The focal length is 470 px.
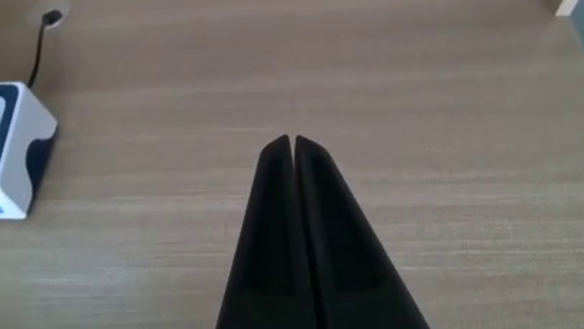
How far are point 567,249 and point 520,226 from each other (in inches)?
1.42

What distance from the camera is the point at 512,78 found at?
0.465 metres

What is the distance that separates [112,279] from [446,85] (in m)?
0.350

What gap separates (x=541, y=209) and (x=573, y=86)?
140mm

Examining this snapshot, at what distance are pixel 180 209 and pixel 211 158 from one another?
5.6 centimetres

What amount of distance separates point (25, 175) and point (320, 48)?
31.3 centimetres

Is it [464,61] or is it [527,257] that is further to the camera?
[464,61]

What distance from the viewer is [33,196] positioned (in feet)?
1.346

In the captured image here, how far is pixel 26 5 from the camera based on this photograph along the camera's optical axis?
1.841 ft

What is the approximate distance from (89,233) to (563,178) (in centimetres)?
40.1

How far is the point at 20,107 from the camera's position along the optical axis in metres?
0.392

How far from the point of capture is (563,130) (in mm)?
433

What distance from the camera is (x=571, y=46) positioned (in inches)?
19.11

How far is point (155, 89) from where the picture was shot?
0.475 meters

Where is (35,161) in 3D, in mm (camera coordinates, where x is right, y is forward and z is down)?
(-236, 411, -3)

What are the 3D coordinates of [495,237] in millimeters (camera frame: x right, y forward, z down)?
(158, 380, 58)

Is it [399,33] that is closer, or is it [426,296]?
[426,296]

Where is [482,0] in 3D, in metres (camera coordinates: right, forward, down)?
(0.202, 0.523, -0.174)

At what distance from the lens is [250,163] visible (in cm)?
42.2

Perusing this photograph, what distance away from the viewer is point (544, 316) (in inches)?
13.75

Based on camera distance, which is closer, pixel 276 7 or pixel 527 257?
pixel 527 257
